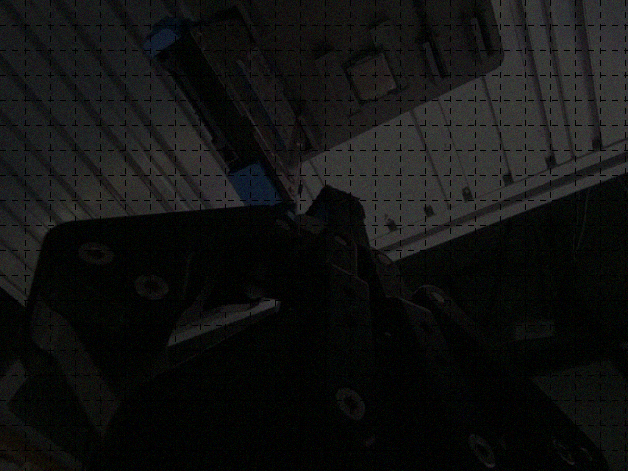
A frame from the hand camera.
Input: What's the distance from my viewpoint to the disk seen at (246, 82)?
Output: Roughly 222 mm.
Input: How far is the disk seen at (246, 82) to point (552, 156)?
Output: Approximately 300 mm.
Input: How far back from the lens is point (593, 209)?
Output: Looks like 1300 mm.
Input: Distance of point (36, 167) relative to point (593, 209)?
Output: I'd say 1528 mm.
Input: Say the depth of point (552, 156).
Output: Point (552, 156) sits about 364 mm away.
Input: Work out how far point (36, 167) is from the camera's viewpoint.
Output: 388 mm, roughly.
